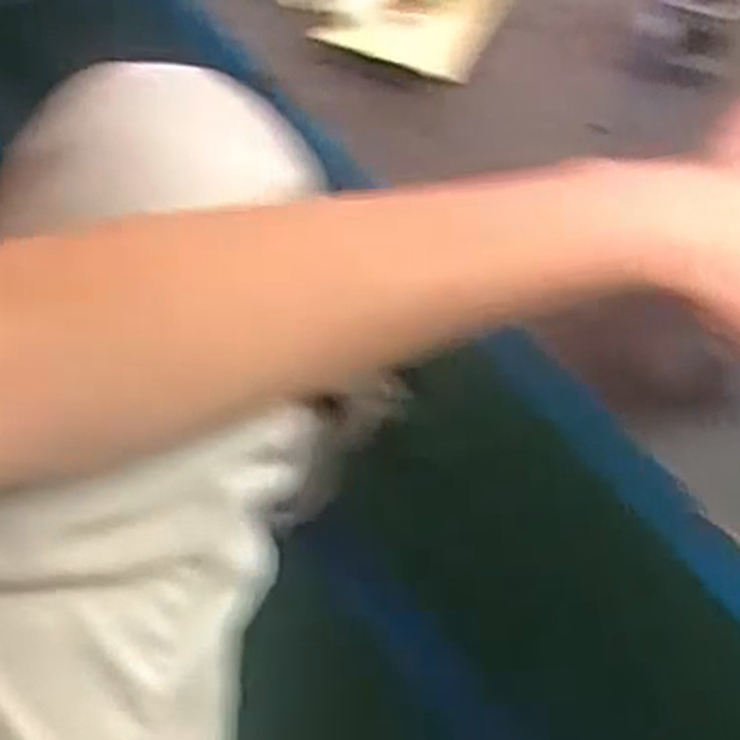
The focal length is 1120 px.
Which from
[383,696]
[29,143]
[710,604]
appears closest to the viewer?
[29,143]

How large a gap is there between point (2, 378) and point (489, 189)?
0.18m

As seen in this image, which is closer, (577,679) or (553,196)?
(553,196)

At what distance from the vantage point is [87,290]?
34.4cm

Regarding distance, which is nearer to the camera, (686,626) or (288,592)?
(686,626)

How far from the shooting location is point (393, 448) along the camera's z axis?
0.84 metres

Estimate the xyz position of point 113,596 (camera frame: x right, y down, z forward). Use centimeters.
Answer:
(-9.3, 8.2, 41.1)

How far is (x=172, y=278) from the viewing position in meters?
0.35

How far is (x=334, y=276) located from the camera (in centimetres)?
36.8

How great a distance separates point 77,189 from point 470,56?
251 millimetres

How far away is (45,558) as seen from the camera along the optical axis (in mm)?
397

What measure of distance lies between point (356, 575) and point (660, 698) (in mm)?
228

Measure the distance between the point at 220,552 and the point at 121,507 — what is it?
5.8cm

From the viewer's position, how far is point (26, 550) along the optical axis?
1.296 ft

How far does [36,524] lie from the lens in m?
0.39

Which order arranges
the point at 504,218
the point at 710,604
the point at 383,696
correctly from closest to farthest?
the point at 504,218 < the point at 710,604 < the point at 383,696

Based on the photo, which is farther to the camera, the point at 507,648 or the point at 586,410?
the point at 507,648

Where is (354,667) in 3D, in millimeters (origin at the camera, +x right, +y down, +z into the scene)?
(-11, 220, 843)

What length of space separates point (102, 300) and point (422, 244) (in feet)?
0.35

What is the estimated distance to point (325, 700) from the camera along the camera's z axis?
84.8 cm

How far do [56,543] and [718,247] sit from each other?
0.26 meters

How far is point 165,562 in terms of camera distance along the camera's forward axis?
16.59 inches

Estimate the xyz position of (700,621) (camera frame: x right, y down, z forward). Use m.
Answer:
(0.219, 0.166, 0.752)
